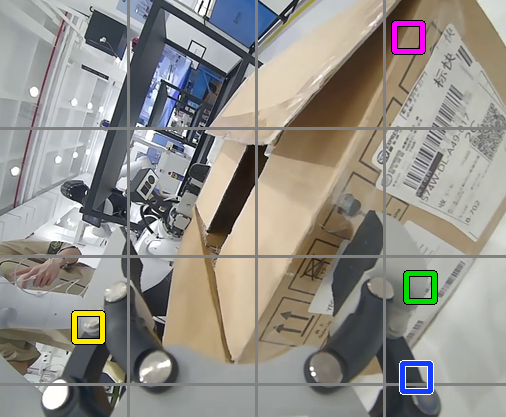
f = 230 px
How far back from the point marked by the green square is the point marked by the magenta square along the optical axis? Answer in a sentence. It's 0.044 m deeper.
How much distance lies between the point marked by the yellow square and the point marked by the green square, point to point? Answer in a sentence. It comes to 0.112 m.
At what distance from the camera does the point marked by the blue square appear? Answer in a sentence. That's 0.070 m.
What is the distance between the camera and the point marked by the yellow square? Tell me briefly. 0.076 m.
